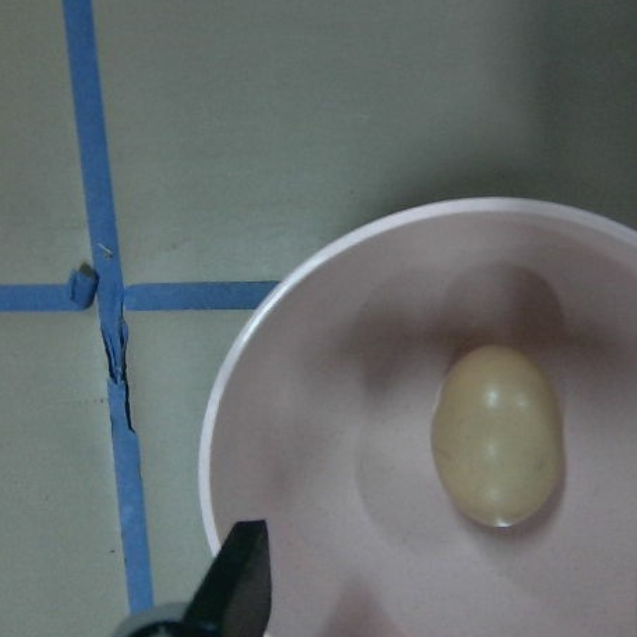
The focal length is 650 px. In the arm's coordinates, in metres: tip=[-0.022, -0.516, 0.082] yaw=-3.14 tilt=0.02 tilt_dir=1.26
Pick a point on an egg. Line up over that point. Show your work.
Egg: at (498, 455)
Going straight down, the gripper lands at: (449, 474)
Offset right in the picture ≈ 0.014 m
Offset up in the picture ≈ 0.007 m
Picture right, in the arm's axes = (cos(yaw), sin(yaw)) = (cos(-3.14), sin(-3.14)) = (-1.000, -0.002)
Picture up, in the arm's axes = (-sin(yaw), cos(yaw)) = (0.002, -1.000)
Move = offset right * picture right + offset up * picture up = 0.014 * (-1.000, -0.002) + 0.007 * (0.002, -1.000) = (-0.014, -0.007) m
Goal = tip + move = (-0.022, -0.516) + (-0.014, -0.007) = (-0.036, -0.523) m
Length of the move = sqrt((-0.014)^2 + (-0.007)^2) = 0.016 m
Already lined up (within 0.02 m)? 0.016 < 0.02, so yes
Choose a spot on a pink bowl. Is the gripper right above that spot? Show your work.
Pink bowl: at (315, 441)
Going straight down, the gripper lands at: (449, 474)
Offset right in the picture ≈ -0.044 m
Offset up in the picture ≈ 0.005 m
Picture right, in the arm's axes = (cos(yaw), sin(yaw)) = (cos(-3.14), sin(-3.14)) = (-1.000, -0.002)
Picture up, in the arm's axes = (-sin(yaw), cos(yaw)) = (0.002, -1.000)
Move = offset right * picture right + offset up * picture up = -0.044 * (-1.000, -0.002) + 0.005 * (0.002, -1.000) = (0.044, -0.005) m
Goal = tip + move = (-0.022, -0.516) + (0.044, -0.005) = (0.022, -0.521) m
Length of the move = sqrt(0.044^2 + (-0.005)^2) = 0.044 m
Lined up (within 0.02 m)? 0.044 >= 0.02, so no
